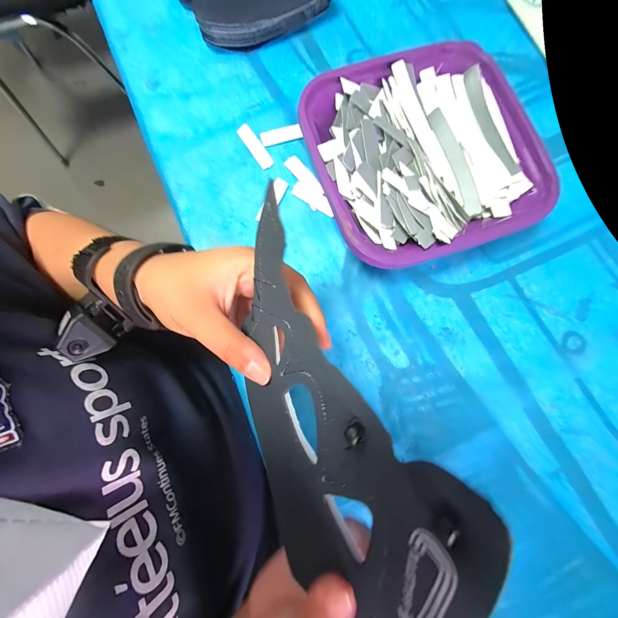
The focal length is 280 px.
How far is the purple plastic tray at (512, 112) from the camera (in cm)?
25.2
